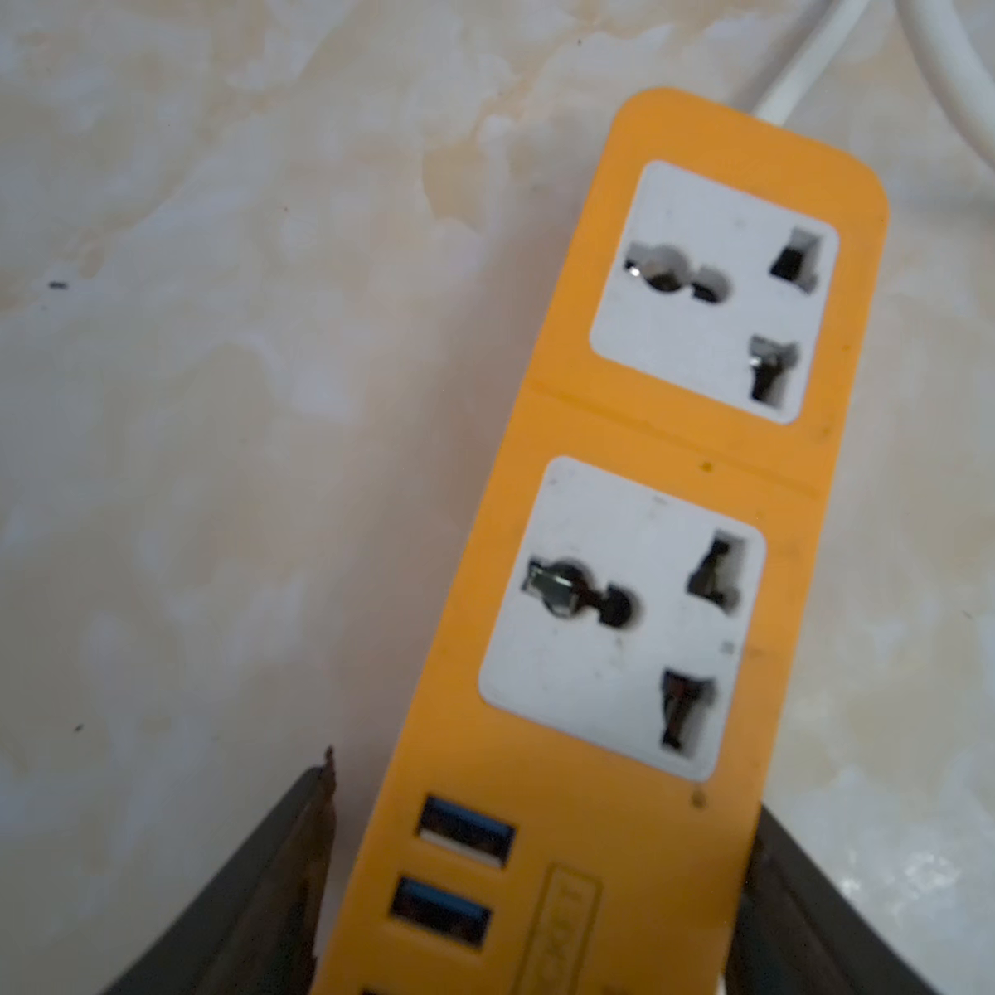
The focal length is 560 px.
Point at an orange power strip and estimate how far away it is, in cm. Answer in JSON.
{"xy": [637, 517], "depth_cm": 7.6}
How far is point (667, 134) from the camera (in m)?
0.089
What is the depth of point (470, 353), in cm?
11.4
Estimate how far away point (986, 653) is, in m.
0.109
